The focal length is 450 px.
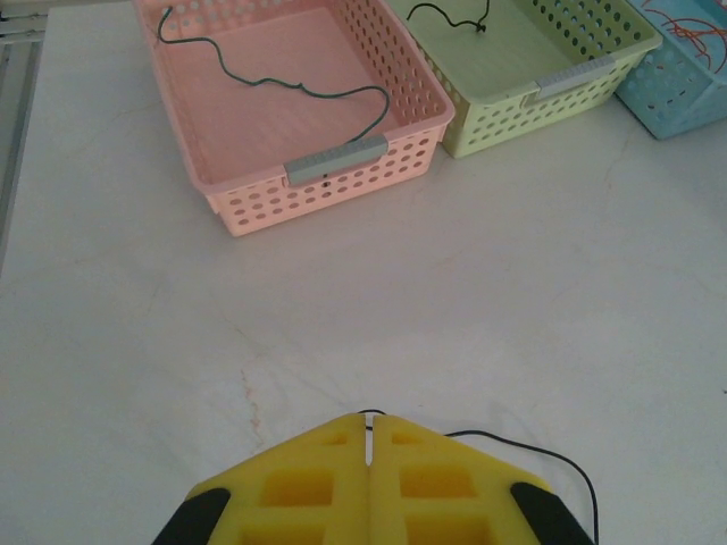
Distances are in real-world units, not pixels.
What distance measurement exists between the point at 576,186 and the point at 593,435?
22.7 cm

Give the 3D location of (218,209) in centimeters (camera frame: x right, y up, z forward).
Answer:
(-11.1, 4.8, 34.1)

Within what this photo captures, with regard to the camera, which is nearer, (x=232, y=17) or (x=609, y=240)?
(x=609, y=240)

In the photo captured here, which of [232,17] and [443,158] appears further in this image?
[232,17]

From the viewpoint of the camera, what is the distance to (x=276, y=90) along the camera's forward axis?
1.516 feet

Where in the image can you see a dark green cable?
[273, 80]

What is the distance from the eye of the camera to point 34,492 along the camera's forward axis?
302 mm

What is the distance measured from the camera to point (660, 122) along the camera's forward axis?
43.5 cm

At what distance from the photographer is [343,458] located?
73mm

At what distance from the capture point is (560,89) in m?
0.374

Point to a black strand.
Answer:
(518, 444)

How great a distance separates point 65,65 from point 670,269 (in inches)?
25.10

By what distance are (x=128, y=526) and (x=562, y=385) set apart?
323 mm

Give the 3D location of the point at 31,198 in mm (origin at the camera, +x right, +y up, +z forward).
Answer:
(-304, 67, 403)

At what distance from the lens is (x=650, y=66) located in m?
0.420

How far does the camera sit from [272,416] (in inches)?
12.87

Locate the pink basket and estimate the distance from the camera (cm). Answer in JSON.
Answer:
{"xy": [341, 170], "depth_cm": 35.7}

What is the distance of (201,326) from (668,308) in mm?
385

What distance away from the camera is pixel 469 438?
32.3 centimetres

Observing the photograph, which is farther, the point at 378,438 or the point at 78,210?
the point at 78,210
